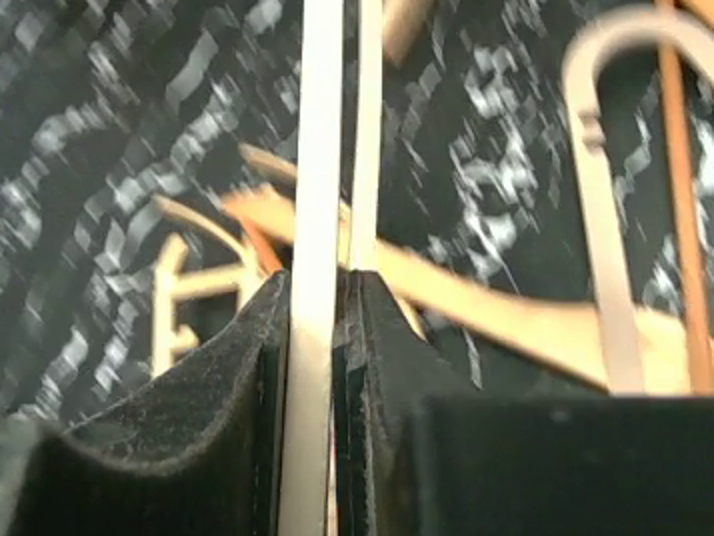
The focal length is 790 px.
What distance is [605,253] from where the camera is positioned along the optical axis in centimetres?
36.7

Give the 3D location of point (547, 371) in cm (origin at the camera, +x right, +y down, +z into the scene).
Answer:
(9.2, 4.9, 38.6)

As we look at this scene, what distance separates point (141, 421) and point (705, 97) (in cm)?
39.0

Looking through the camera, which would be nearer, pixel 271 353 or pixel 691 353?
pixel 271 353

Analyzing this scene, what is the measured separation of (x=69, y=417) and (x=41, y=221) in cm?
15.2

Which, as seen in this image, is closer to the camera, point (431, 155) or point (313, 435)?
point (313, 435)

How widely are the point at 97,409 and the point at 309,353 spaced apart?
1.339 feet

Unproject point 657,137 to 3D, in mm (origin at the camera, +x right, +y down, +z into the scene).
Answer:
(156, -68, 401)

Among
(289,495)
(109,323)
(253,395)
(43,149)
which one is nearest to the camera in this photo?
(253,395)

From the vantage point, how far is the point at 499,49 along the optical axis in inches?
18.02

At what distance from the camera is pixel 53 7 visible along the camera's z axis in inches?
25.53

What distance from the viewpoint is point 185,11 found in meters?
0.580

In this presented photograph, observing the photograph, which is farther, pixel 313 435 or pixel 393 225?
pixel 393 225

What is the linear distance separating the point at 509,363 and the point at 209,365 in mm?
316

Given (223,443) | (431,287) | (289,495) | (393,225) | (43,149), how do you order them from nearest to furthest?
(223,443), (289,495), (431,287), (393,225), (43,149)

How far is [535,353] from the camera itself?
37.1cm

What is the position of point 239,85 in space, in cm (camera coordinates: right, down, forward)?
(-8.1, -12.6, 53.2)

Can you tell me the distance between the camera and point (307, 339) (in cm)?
11.8

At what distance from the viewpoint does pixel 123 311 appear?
0.507 meters

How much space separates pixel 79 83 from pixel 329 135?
21.08 inches

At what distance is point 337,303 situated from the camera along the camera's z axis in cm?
12.3

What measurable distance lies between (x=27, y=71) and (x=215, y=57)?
18.9 centimetres

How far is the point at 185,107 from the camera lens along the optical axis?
0.547m
